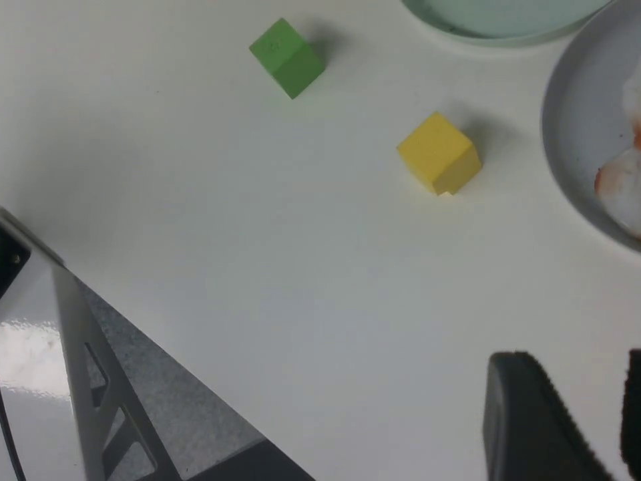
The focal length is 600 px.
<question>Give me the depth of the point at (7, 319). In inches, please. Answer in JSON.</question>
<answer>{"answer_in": 20.3}</answer>
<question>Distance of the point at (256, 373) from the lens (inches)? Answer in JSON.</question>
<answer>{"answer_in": 16.1}</answer>
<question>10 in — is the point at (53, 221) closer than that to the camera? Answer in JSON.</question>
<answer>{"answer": false}</answer>
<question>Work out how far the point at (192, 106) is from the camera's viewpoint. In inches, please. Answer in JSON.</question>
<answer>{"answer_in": 20.2}</answer>
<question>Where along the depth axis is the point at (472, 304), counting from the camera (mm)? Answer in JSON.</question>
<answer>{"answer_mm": 363}</answer>
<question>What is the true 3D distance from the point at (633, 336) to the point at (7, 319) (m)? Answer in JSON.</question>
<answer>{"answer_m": 0.472}</answer>
